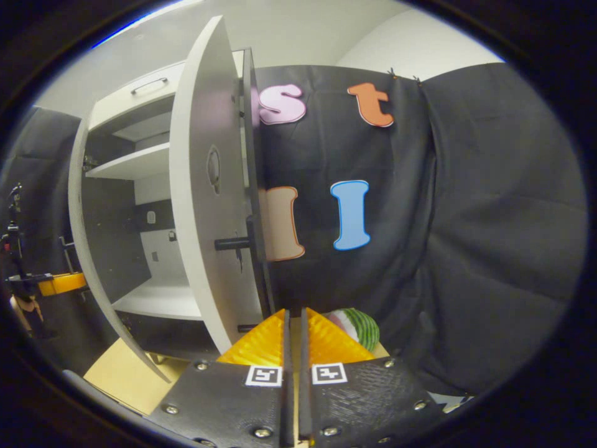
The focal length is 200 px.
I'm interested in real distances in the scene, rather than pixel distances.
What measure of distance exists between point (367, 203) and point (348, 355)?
548 millimetres

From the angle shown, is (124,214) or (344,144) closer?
(124,214)

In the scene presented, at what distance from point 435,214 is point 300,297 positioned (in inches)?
21.86

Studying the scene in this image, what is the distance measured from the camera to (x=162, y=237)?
0.506m

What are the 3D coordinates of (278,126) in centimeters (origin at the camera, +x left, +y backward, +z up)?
(5.9, -55.8, 34.4)

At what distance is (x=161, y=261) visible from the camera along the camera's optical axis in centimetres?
51.0

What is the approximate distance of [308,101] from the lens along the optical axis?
1.854 ft

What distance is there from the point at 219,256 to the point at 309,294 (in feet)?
1.825

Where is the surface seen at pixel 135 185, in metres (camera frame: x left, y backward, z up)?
(0.499, -0.459, 0.141)

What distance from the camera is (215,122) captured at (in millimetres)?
134

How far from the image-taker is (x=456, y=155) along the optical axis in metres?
0.461

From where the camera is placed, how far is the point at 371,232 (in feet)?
1.907

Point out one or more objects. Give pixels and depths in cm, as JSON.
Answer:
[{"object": "striped ball", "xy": [357, 327], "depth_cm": 41.3}]

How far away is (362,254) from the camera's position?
0.597m

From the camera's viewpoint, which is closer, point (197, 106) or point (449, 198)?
point (197, 106)

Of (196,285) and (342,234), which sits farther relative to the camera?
(342,234)

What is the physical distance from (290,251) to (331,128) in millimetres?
456

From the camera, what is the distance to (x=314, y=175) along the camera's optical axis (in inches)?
22.93
